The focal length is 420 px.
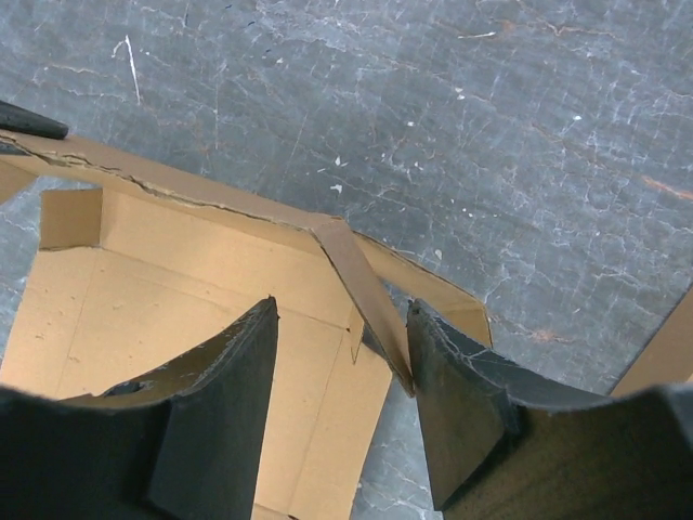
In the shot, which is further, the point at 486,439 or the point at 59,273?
the point at 59,273

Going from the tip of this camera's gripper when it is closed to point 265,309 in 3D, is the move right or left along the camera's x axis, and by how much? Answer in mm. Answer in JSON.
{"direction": "left", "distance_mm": 23}

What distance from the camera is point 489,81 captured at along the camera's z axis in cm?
38.6

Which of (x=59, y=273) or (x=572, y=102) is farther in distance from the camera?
(x=59, y=273)

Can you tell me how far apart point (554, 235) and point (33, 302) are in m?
0.500

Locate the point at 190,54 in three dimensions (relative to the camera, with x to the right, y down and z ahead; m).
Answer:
(-0.150, -0.198, 0.402)

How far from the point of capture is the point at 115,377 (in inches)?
15.88

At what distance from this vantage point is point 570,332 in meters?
0.381

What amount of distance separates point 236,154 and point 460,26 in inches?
9.44

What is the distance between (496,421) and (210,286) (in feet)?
1.208

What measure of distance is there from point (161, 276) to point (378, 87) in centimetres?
27.1

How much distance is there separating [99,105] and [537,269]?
444 mm

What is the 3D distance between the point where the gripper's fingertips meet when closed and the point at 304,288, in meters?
0.238

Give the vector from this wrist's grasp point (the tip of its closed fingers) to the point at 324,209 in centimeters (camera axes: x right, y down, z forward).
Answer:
(-1.9, -6.5, 24.5)

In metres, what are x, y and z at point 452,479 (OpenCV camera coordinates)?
(0.023, 0.047, 0.090)

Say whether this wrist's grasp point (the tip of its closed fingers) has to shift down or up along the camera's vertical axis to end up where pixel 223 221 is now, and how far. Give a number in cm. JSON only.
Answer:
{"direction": "up", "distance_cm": 5.3}

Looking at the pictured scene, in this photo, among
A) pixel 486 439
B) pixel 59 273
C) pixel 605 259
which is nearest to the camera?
pixel 486 439

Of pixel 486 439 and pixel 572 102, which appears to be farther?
pixel 572 102

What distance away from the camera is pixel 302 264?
0.379m

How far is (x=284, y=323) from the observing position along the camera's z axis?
0.393 metres

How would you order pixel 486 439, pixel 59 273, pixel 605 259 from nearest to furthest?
pixel 486 439, pixel 605 259, pixel 59 273

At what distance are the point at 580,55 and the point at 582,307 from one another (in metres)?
0.229

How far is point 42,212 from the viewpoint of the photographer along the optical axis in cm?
35.1

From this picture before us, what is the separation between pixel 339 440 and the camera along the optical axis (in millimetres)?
391

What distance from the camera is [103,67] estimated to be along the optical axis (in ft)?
1.334

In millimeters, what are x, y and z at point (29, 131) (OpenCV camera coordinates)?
(-120, -49, 159)

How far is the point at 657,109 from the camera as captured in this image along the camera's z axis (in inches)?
14.87
